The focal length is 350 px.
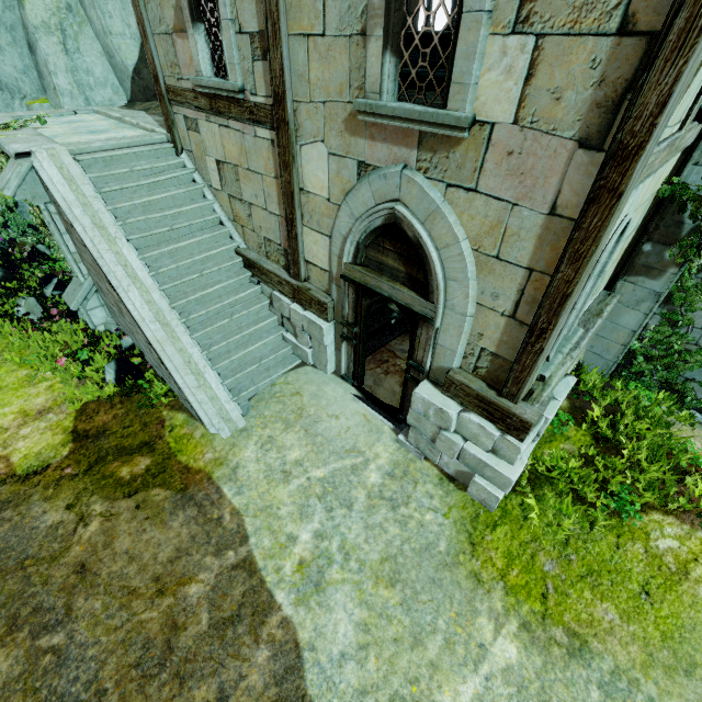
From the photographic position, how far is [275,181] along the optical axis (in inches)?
234

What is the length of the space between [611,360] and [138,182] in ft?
33.3

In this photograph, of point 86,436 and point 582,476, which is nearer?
point 582,476

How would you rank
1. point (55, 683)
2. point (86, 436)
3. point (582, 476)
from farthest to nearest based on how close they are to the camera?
point (86, 436)
point (582, 476)
point (55, 683)

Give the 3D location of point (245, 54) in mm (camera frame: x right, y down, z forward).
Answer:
(-1528, -4283, 5066)

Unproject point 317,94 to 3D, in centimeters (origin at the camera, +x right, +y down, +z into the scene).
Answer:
(-43, -329, 451)

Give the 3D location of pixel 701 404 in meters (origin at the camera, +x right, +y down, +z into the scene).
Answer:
(6.59, 1.00, 6.60)

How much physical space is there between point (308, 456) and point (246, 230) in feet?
15.7

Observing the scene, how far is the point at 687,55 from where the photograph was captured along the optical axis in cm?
224

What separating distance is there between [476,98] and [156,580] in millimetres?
6704

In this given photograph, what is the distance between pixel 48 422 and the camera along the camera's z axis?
6.50 m

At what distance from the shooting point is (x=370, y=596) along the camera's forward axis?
455cm

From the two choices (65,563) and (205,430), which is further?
(205,430)

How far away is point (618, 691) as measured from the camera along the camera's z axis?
392cm

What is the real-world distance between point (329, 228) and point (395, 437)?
3.75 metres

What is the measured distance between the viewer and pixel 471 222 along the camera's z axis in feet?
12.7

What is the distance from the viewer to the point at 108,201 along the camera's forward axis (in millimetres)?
6836

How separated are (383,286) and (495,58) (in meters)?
2.73

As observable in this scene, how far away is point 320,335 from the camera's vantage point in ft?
21.5

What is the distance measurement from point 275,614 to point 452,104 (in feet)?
20.0

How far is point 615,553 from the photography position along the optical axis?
4.83m

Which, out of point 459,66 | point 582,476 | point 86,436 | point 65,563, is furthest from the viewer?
point 86,436

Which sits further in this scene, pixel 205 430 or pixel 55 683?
pixel 205 430
